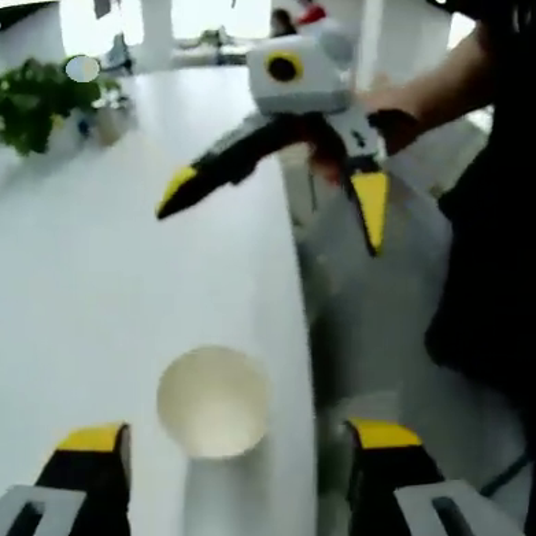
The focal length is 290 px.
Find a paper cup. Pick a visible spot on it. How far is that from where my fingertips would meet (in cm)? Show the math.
Where the fingertips would meet: at (225, 414), depth ≈ 12.4 cm
Paper cup: at (214, 392), depth ≈ 16.6 cm
Forward = object depth - fingertip depth = 16.6 - 12.4 = 4.2 cm
Right of the fingertips ≈ -0.7 cm
Down from the fingertips ≈ 0.3 cm
Straight-line distance = sqrt(forward^2 + right^2 + down^2) = sqrt(4.2^2 + (-0.7)^2 + 0.3^2) = 4.3 cm
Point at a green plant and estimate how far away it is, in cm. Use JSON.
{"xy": [33, 95], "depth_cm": 41.0}
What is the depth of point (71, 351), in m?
0.303
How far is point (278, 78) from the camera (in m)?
0.173
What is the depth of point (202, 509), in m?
0.210
